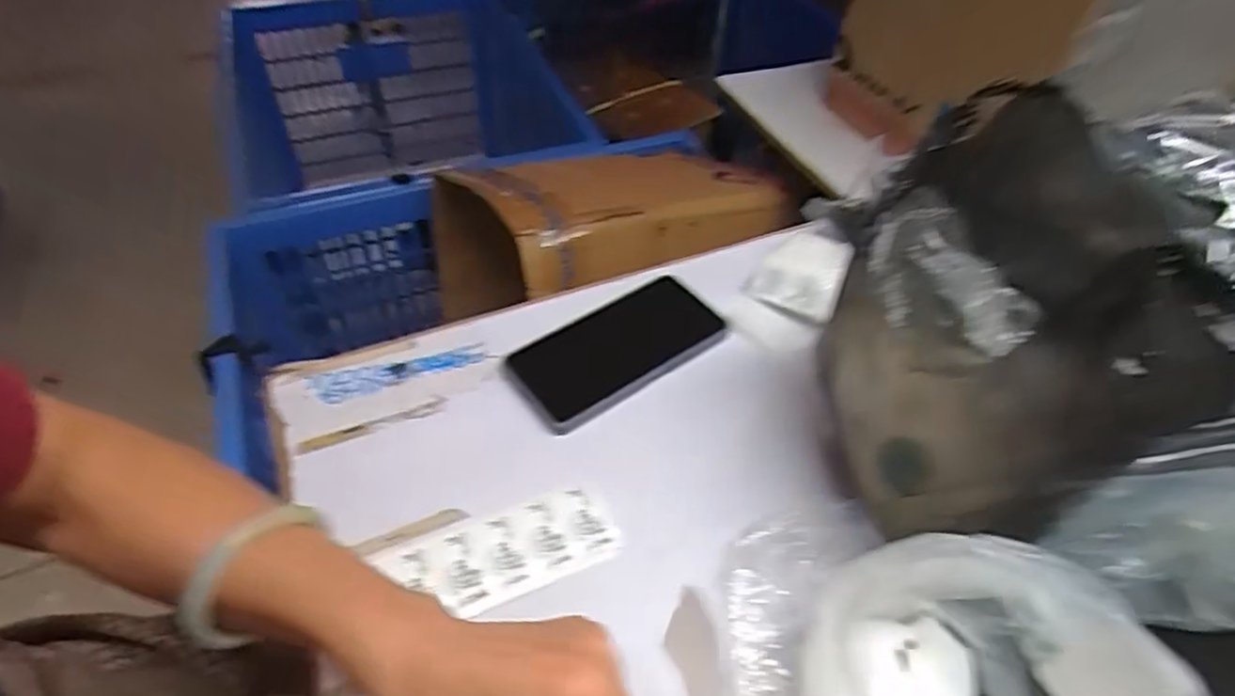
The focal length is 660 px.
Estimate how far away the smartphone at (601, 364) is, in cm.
49.8
